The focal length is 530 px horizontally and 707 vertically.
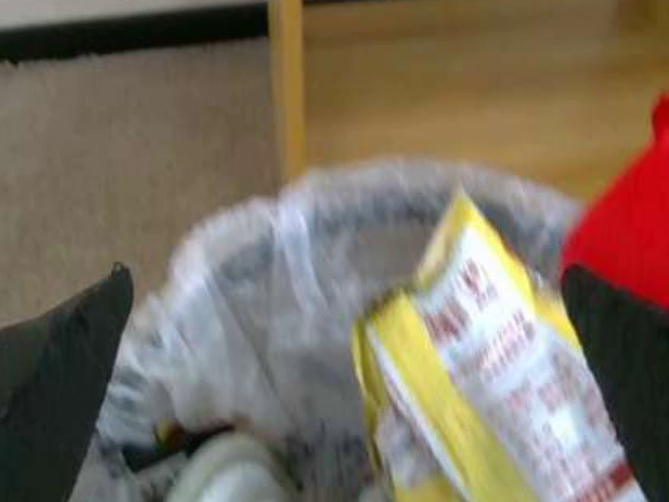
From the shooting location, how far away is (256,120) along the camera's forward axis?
0.750 m

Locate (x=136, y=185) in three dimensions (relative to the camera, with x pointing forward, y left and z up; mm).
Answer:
(676, 258, 64)

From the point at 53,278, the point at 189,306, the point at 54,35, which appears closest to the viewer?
the point at 189,306

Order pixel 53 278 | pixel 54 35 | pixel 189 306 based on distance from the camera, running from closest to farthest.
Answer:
pixel 189 306, pixel 53 278, pixel 54 35

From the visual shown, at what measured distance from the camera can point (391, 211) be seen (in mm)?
197

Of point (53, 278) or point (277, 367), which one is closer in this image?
point (277, 367)

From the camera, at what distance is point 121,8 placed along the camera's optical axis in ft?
2.720

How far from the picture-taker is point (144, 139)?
0.729 meters

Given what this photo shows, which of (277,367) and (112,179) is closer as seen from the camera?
(277,367)

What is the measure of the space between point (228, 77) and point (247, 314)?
0.679 m

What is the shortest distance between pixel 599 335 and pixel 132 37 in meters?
0.862

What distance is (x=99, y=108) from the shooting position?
0.762m

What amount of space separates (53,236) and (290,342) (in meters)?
0.533

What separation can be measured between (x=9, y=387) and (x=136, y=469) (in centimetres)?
10.7

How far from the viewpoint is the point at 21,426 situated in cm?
7.7

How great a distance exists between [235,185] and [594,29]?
566mm

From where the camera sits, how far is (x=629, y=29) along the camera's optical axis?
2.711ft

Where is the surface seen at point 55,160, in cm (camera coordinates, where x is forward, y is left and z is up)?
(69.4, 37.6, 9.2)

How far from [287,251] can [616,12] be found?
85.2cm

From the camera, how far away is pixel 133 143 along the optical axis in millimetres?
722

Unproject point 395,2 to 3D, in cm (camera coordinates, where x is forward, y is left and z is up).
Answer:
(83.1, -9.2, 28.6)

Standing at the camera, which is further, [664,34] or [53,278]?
[664,34]

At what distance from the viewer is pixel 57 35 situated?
81.4cm
